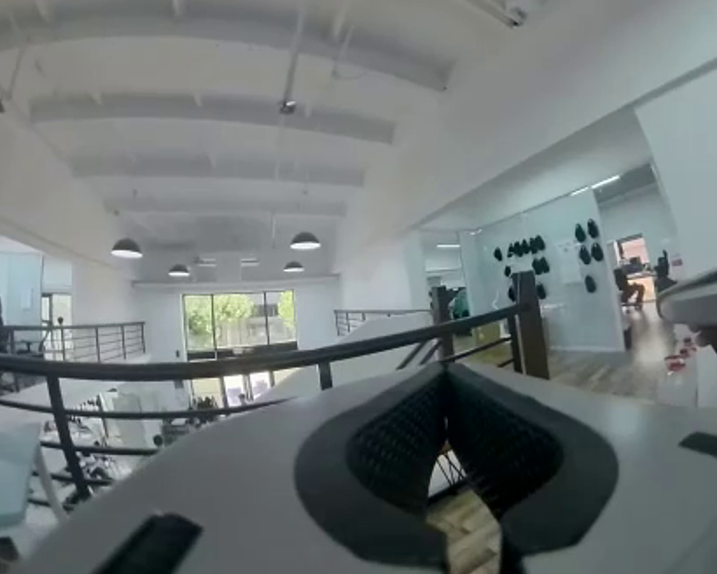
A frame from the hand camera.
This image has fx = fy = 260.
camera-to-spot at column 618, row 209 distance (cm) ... 405
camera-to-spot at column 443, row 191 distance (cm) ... 277
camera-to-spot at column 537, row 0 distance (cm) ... 97
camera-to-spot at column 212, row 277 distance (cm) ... 624
